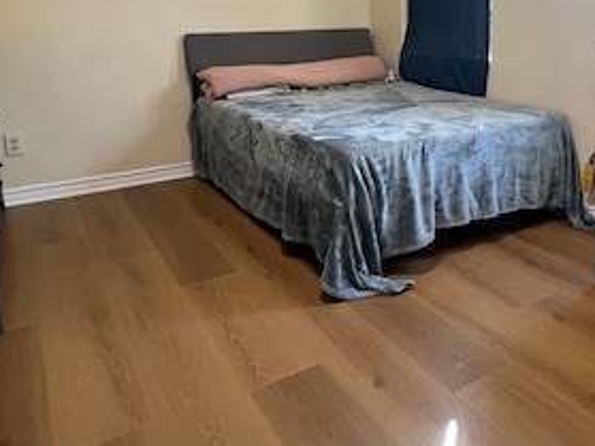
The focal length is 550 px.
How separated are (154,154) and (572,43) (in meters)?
2.46

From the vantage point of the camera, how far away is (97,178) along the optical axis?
340 cm

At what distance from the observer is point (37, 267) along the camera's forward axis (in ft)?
8.15

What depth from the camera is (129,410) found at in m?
1.61

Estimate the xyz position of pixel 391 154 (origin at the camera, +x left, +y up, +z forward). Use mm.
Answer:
(-366, 265, 2046)

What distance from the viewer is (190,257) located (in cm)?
247

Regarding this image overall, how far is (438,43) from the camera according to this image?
3118mm

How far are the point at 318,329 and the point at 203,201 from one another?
1.47 m

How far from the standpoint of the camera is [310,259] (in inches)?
93.4

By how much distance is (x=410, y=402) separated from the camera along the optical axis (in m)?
1.51

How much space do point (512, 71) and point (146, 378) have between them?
7.06 feet

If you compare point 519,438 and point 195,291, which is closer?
point 519,438

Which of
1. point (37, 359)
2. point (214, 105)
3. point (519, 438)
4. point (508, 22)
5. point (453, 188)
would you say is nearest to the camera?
point (519, 438)

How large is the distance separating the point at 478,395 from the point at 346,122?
129cm

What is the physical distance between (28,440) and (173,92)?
228 cm

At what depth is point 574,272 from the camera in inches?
80.1

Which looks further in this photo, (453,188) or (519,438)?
(453,188)

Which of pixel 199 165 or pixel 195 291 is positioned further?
pixel 199 165

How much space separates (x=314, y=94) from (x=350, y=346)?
1740mm

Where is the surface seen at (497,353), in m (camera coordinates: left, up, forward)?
(-0.61, -0.38, 1.65)

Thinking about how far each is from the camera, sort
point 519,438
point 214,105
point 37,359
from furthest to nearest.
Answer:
point 214,105 > point 37,359 > point 519,438

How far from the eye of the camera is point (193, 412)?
158 centimetres

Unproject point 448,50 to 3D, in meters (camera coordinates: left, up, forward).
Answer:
(-0.90, 1.02, 3.04)
